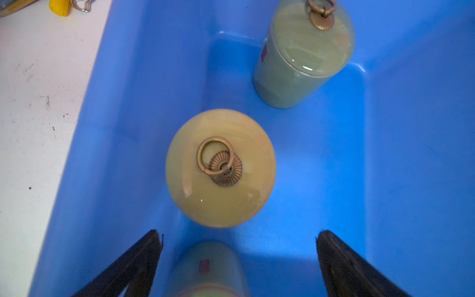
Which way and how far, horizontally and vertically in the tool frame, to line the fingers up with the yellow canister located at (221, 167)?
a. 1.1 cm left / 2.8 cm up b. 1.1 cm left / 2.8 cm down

a

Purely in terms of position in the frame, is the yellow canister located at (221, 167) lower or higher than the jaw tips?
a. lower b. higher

b

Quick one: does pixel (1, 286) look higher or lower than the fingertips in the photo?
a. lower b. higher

a

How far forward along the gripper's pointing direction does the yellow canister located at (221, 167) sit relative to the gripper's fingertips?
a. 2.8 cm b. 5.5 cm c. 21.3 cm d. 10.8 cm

a

